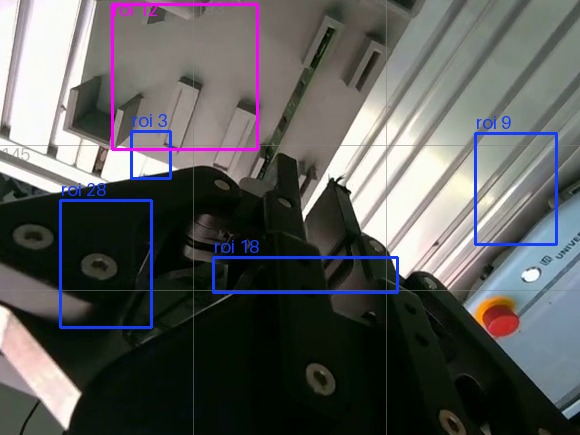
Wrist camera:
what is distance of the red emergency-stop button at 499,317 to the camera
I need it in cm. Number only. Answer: 35.6
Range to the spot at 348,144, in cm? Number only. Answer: 33.2
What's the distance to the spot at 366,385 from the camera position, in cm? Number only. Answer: 7.6
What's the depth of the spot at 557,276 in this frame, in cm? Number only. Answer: 35.9
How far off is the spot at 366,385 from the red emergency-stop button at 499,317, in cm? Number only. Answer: 33.4
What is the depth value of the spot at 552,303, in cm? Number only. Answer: 37.8
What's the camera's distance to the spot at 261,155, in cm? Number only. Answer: 31.3
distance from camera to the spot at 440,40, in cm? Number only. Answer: 29.1
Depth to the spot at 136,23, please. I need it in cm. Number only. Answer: 27.3
